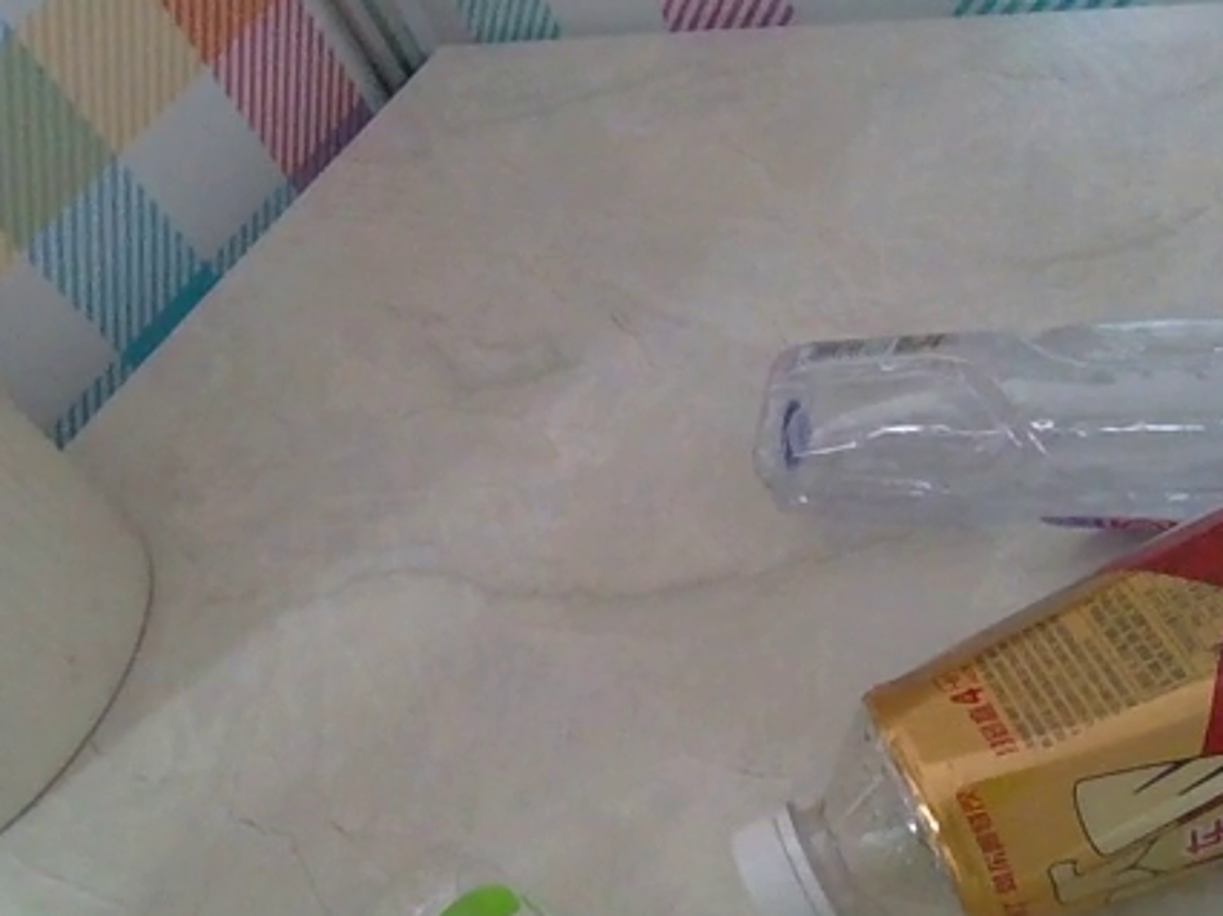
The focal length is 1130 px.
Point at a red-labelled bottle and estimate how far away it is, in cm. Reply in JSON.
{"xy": [1175, 733], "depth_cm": 22.9}
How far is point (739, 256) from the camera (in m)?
0.485
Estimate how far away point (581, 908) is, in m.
0.338
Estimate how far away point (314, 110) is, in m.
0.795
